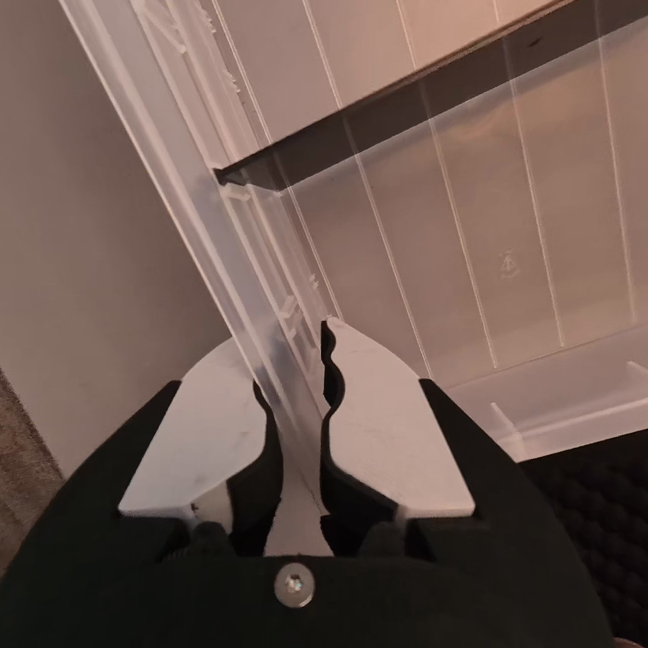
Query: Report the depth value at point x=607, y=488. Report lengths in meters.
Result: Roughly 0.193 meters from the viewpoint.
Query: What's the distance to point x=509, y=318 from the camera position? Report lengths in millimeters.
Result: It's roughly 184 millimeters from the lens.
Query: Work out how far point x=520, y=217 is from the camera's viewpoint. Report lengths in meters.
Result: Point x=520, y=217 sits about 0.171 meters away.
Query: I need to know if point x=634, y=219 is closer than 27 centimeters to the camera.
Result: yes
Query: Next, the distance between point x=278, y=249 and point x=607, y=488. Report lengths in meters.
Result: My estimate is 0.217 meters.
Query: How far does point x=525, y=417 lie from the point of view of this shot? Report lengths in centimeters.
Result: I'd say 15.5 centimeters.
